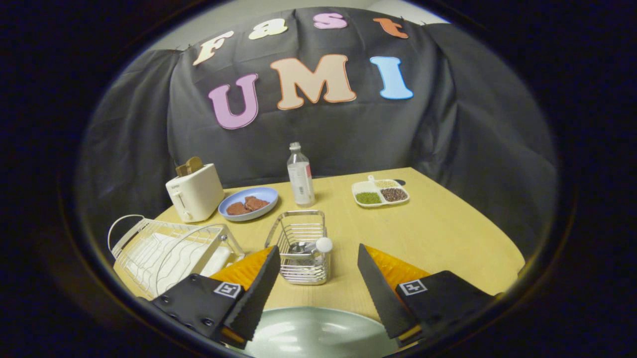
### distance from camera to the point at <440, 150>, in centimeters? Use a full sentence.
The point at <440, 150> is at a depth of 67.5 centimeters.

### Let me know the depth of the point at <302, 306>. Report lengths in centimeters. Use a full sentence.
The distance from the camera to the point at <302, 306> is 17.6 centimeters.

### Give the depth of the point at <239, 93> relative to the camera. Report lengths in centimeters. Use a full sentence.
The z-distance from the camera to the point at <239, 93> is 59.7 centimeters.

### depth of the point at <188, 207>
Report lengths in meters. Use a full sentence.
The point at <188, 207> lies at roughly 0.384 meters from the camera.

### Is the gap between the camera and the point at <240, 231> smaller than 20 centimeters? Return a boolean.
False

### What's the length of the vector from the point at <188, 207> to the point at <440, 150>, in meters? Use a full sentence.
A string stretched from the point at <188, 207> to the point at <440, 150> would measure 1.129 meters.

